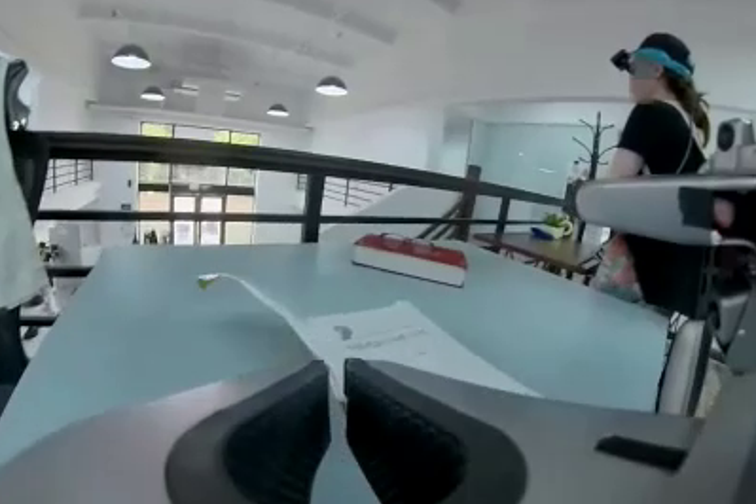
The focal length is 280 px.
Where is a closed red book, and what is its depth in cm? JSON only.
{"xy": [412, 256], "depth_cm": 65.7}
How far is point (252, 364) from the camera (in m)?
0.304
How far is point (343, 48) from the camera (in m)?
5.300
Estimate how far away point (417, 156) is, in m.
5.024
